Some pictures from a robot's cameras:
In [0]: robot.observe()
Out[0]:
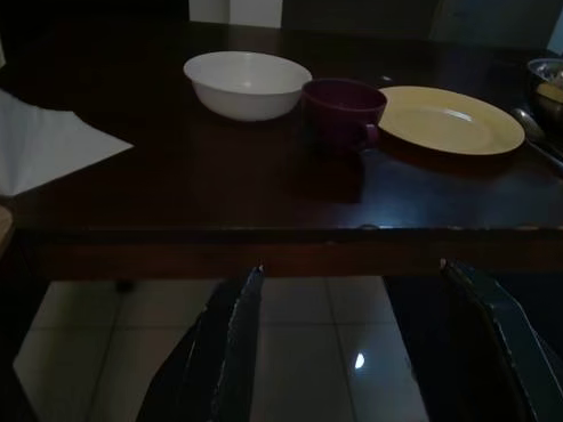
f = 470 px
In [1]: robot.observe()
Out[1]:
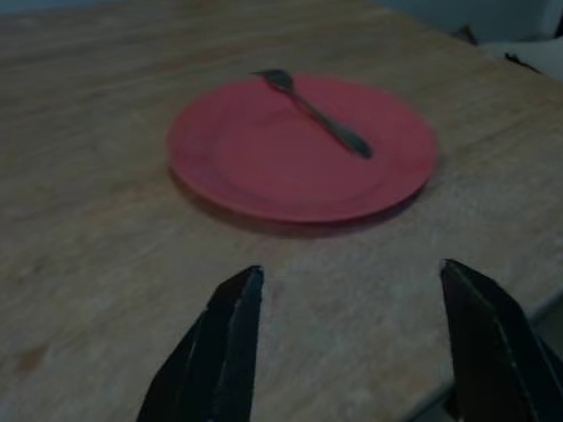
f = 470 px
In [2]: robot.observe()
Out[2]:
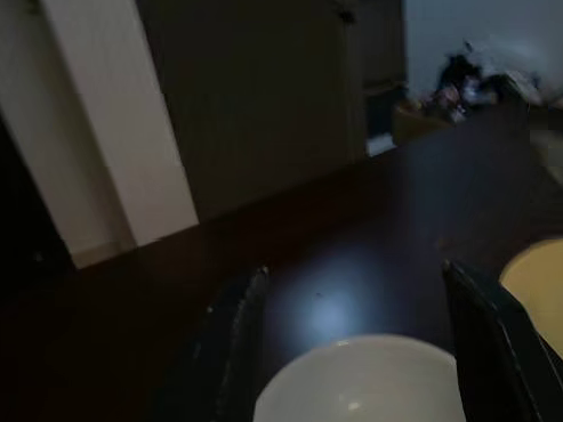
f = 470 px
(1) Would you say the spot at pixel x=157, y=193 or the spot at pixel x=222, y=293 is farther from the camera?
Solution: the spot at pixel x=157, y=193
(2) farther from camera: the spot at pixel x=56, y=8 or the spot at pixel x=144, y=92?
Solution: the spot at pixel x=144, y=92
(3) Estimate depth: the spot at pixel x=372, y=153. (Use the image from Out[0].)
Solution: 53.6cm
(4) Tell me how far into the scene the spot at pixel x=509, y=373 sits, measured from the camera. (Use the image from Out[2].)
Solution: 6.9cm
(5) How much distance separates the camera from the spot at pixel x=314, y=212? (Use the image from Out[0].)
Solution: 43.3cm
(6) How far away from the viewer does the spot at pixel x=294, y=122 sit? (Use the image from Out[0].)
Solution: 58.6cm
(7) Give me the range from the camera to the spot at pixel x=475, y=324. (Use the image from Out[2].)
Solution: 8.5cm
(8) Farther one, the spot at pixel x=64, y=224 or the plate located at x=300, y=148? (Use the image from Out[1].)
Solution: the plate located at x=300, y=148
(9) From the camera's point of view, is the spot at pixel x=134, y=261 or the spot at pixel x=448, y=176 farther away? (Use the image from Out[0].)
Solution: the spot at pixel x=448, y=176
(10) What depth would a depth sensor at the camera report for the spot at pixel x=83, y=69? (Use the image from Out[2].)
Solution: 74.3cm
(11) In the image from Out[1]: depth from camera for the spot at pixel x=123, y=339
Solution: 23.3cm
